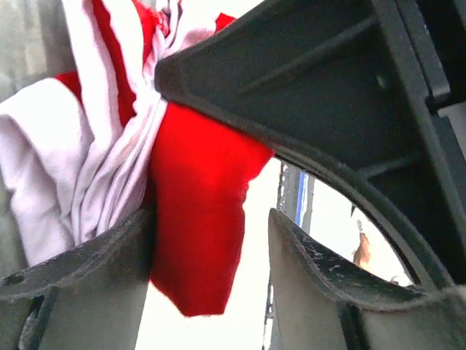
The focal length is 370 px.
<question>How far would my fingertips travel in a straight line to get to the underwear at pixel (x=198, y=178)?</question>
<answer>approx 0.035 m</answer>
